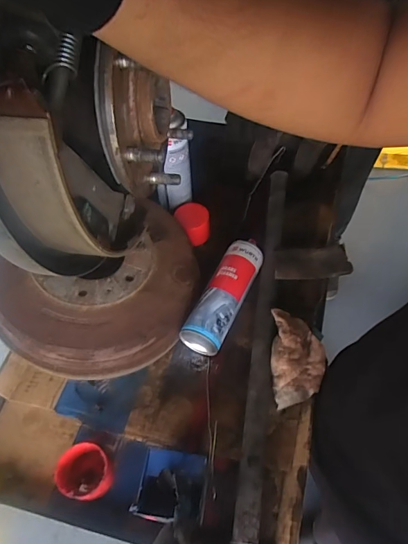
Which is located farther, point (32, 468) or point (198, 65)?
point (32, 468)

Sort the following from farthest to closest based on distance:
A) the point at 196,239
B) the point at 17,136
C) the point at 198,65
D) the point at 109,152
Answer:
the point at 196,239 → the point at 109,152 → the point at 17,136 → the point at 198,65

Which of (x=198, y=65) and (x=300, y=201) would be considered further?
(x=300, y=201)

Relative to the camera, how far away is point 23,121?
0.28m

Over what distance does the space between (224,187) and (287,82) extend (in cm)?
52.5

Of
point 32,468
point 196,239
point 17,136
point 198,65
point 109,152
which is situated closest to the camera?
point 198,65

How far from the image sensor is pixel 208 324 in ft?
1.97

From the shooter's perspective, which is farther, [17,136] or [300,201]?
[300,201]

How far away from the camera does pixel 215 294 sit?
2.071ft

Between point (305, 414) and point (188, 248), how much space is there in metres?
0.32

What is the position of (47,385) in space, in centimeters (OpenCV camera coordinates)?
(-24.3, 18.2, 63.1)

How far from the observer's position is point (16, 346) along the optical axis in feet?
1.94

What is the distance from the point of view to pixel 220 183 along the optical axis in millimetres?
789

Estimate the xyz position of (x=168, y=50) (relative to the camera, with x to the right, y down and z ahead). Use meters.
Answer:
(-0.019, -0.119, 0.233)

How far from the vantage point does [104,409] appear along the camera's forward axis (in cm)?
59.3

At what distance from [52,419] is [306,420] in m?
0.38

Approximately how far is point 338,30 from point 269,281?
0.45 meters

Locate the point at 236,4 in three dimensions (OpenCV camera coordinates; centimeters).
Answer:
(1.9, -14.5, 23.4)

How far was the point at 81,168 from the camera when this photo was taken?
369 mm

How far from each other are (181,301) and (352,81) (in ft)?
1.32

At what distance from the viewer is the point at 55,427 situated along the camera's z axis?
0.60 meters

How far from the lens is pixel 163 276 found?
0.62m

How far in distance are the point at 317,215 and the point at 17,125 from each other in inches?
24.65
